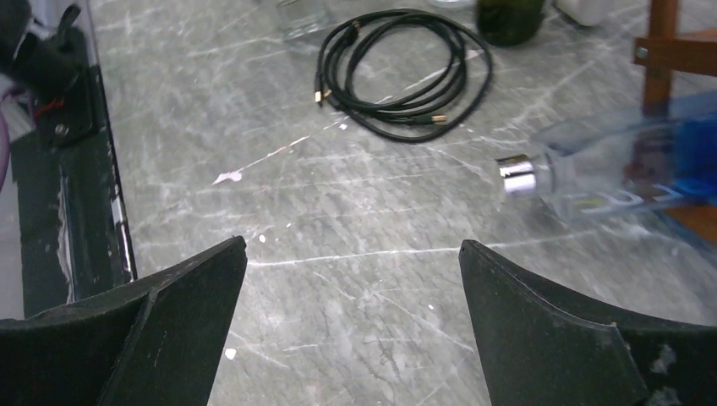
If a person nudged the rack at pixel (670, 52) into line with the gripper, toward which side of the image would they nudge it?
left
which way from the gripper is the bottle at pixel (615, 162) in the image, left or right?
right
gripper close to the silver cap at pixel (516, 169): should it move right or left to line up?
right
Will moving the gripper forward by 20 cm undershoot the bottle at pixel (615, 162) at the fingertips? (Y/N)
N.
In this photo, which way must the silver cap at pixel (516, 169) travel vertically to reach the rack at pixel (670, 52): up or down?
up
